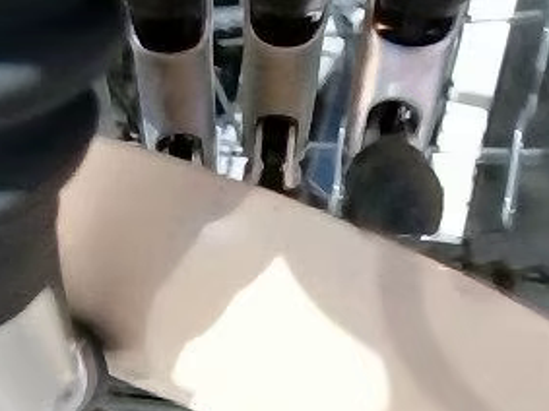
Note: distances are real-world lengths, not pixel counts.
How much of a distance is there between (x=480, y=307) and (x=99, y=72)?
78mm

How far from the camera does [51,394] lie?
9.7cm

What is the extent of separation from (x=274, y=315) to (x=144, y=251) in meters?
0.03

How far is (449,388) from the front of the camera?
109mm

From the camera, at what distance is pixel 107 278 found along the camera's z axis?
0.11 meters

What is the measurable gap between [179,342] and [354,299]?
0.03 metres

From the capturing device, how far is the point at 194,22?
13.4 centimetres

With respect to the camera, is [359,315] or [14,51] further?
[359,315]

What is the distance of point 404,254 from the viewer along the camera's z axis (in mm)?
110

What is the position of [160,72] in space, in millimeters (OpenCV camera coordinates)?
(-26, -29, 140)

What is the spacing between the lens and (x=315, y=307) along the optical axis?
11.0cm

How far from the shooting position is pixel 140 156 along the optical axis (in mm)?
114

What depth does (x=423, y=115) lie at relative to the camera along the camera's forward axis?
0.14 metres

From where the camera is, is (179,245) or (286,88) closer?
(179,245)

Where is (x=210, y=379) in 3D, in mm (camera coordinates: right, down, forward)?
(-12, 33, 113)

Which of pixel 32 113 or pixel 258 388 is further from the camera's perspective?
pixel 258 388

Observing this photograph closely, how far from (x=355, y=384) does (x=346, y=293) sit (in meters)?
0.02

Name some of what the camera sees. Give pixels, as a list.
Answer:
- plate (381, 375)
